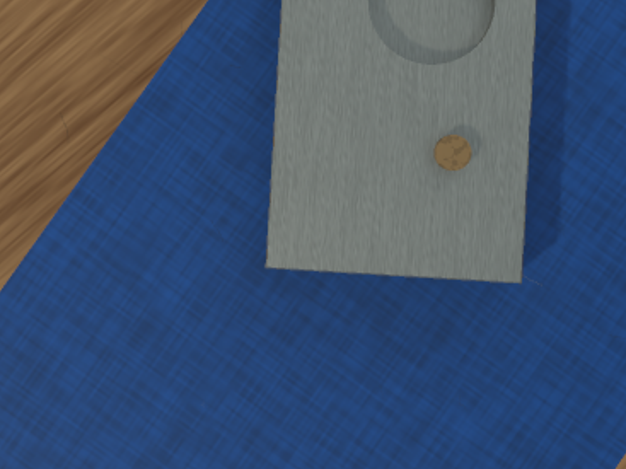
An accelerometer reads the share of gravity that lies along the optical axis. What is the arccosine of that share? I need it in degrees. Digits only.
3

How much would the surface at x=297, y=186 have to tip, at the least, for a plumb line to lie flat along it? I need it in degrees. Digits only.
90

